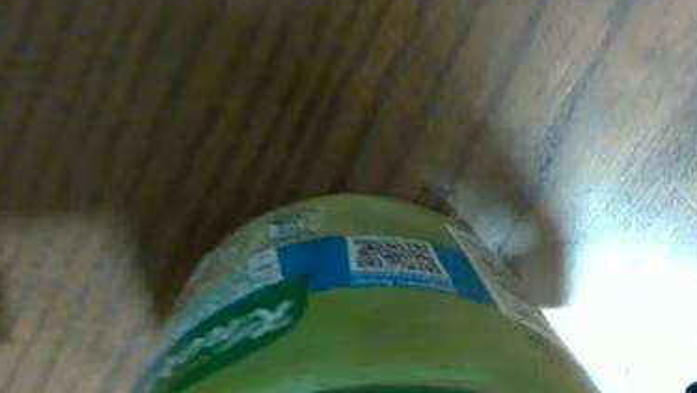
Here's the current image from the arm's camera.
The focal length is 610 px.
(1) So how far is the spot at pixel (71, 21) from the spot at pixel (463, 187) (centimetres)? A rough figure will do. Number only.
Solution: 7
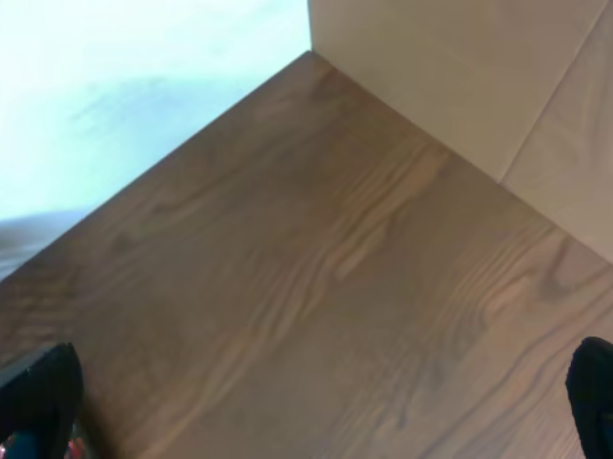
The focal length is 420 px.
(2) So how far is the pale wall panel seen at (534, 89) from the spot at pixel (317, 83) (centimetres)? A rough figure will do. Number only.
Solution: 37
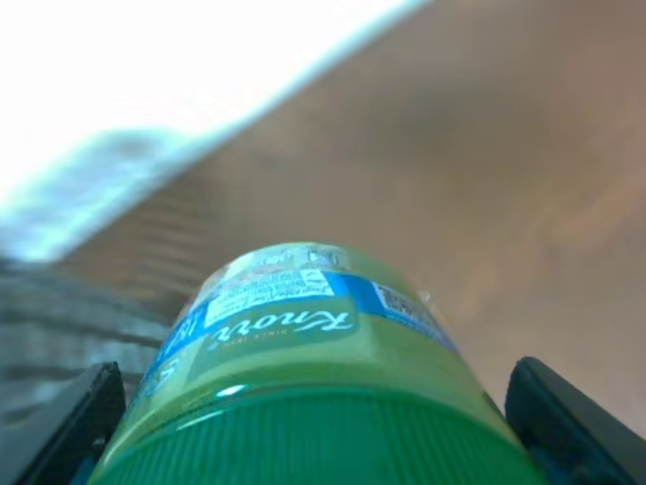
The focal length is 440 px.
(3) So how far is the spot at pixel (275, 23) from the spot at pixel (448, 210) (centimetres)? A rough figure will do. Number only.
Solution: 27
